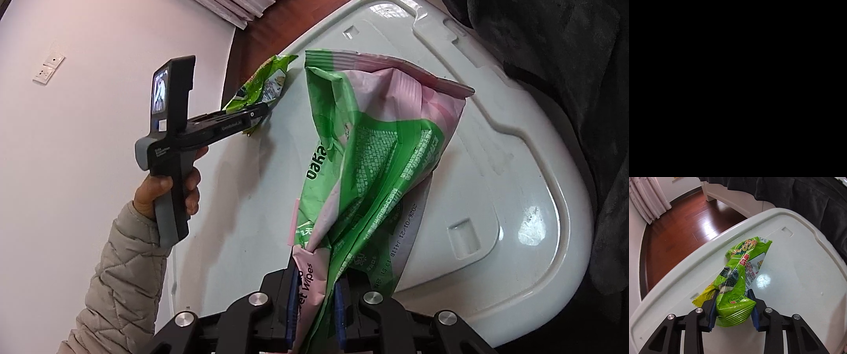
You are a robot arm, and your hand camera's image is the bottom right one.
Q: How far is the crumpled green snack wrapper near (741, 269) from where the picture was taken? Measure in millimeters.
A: 102
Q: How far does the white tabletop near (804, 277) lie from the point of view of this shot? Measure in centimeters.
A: 14.6
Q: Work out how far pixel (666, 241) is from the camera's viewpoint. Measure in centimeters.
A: 73.7
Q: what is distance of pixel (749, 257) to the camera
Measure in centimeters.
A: 11.1
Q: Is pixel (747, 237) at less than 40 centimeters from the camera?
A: Yes
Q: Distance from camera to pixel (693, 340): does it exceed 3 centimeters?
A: Yes
